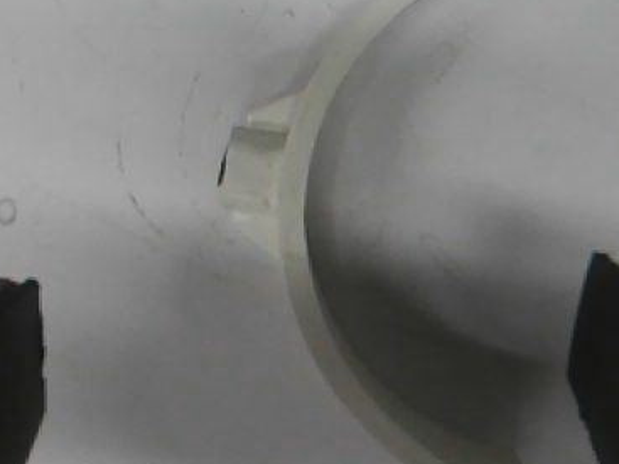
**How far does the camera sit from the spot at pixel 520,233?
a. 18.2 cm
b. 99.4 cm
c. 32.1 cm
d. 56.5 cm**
a.

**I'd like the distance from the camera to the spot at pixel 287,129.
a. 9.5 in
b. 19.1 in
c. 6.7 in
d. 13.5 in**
c.

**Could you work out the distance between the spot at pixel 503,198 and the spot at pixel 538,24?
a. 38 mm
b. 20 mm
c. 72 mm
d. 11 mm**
a.

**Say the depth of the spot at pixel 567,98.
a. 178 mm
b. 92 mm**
a.

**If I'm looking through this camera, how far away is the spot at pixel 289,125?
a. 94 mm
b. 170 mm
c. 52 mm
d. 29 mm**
b.

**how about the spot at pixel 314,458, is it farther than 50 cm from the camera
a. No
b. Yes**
a.

